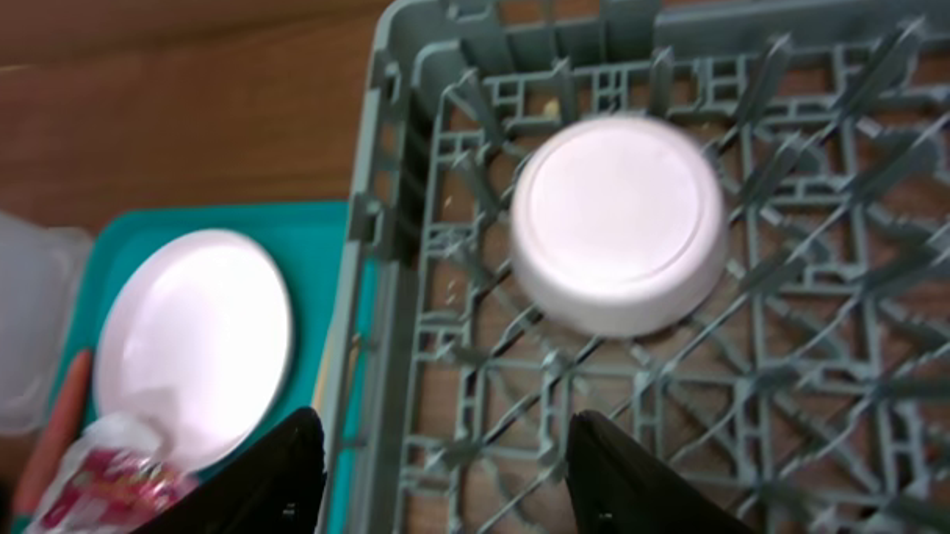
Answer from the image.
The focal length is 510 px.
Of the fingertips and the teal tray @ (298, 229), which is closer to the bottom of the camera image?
the fingertips
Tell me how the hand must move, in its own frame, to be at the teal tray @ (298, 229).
left: 122 millimeters, then down: 86 millimeters, then forward: 312 millimeters
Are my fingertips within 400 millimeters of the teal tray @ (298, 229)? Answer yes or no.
yes
